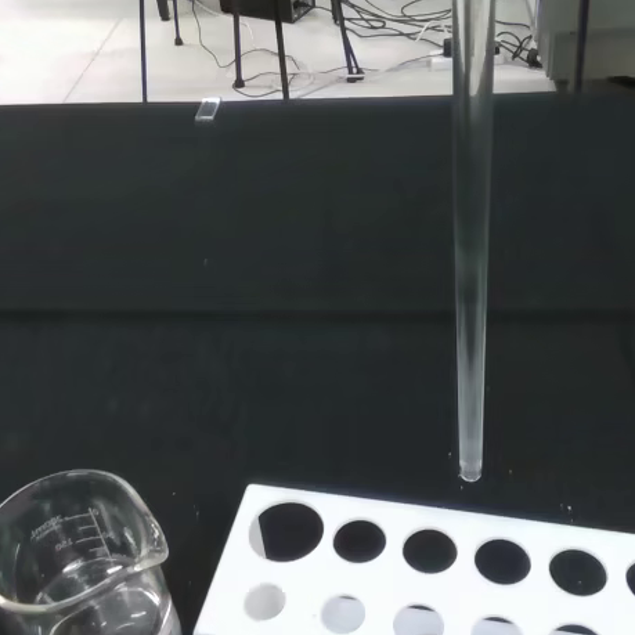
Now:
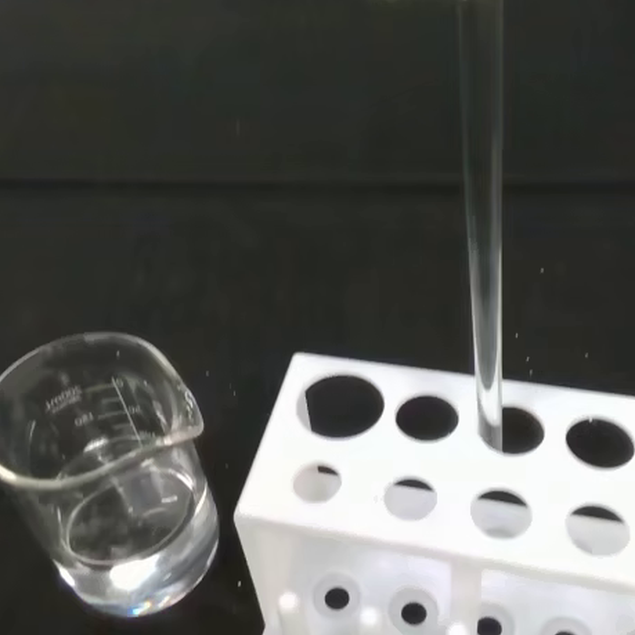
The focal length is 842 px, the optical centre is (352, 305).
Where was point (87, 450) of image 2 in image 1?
[66, 571]
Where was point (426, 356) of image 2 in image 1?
[370, 474]
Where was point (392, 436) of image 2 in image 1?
[329, 558]
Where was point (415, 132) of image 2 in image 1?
[364, 264]
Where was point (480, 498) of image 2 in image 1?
[403, 612]
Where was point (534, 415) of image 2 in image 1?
[450, 537]
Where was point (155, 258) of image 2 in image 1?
[128, 385]
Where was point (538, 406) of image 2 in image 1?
[453, 528]
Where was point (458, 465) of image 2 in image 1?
[385, 582]
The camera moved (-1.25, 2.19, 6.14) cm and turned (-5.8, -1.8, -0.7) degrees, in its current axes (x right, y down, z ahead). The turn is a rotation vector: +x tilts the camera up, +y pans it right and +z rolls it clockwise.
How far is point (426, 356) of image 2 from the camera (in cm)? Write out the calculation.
Same point in image 1: (370, 474)
Lens distortion: small
Without the rotation = (370, 474) rotated by (5.8, 1.8, 0.7) degrees = (395, 387)
Disparity in x = 395 - 426 = -31 px
Pixels from centre = 395 - 352 = 43 px
Depth = (focal length · move right - pixels from centre · move ahead) / disparity = (842 · (-1.25) - 43 · 6.14) / (-31) = (-1052.5 - 264.02) / (-31) = -1316.52 / (-31) = 42.5 cm
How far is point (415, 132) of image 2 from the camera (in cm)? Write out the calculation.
Same point in image 1: (364, 264)
Lens distortion: small
Without the rotation = (364, 264) rotated by (5.8, 1.8, 0.7) degrees = (392, 178)
Disparity in y = 178 - 132 = 46 px
Pixels from centre = 178 - 305 = -127 px
Depth = (focal length · move down - pixels from centre · move ahead) / disparity = (842 · 2.19 - (-127) · 6.14) / 46 = (1843.98 - (-779.78)) / 46 = 2623.76 / 46 = 57.0 cm
